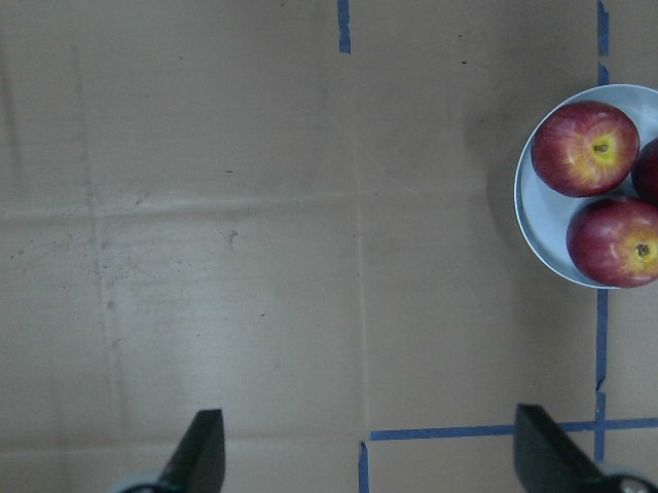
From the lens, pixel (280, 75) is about 43.5 centimetres away.
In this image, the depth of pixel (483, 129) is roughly 44.0 centimetres.
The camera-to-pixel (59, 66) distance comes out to 43.5 centimetres.
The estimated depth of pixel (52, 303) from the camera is 46.3 centimetres.
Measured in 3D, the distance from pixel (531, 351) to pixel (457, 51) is 29.3 centimetres.
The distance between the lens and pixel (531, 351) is 46.6 centimetres.
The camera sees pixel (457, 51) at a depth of 43.2 centimetres.
